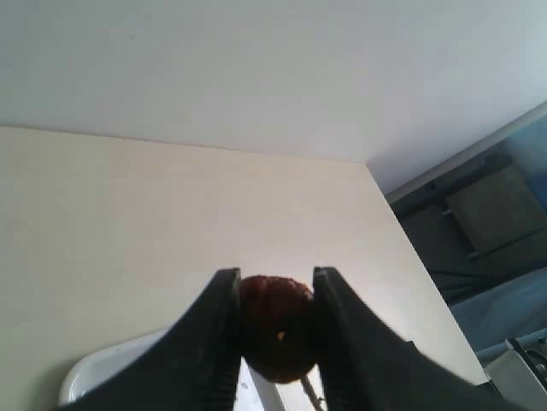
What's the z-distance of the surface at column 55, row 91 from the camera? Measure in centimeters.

34.3 centimeters from the camera.

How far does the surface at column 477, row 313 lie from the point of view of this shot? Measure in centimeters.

The depth is 212.8 centimeters.

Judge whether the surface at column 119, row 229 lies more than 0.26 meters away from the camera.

Yes.

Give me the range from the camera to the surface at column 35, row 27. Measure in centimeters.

I'd say 28.1 centimeters.

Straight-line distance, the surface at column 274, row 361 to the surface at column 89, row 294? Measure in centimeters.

About 26.0 centimeters.

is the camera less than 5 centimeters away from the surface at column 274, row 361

No.

